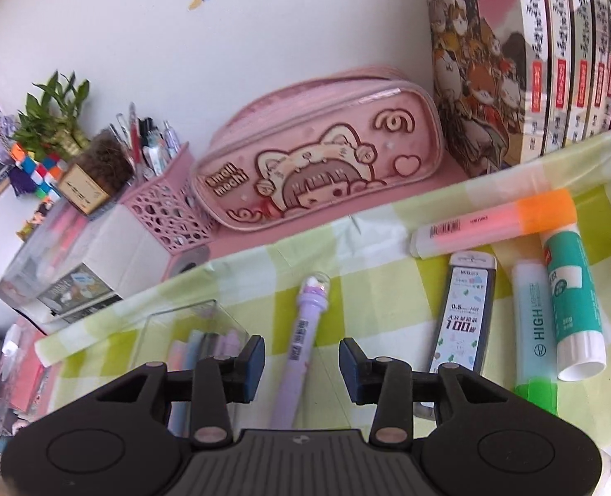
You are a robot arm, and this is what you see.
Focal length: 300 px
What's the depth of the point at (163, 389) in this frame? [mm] 73
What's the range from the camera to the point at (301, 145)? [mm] 235
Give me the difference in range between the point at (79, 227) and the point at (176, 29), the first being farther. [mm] 76
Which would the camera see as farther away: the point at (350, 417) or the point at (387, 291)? point at (387, 291)
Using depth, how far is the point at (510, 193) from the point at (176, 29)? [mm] 327
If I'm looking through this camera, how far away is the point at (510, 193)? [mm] 165
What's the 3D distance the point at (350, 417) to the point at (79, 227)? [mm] 368
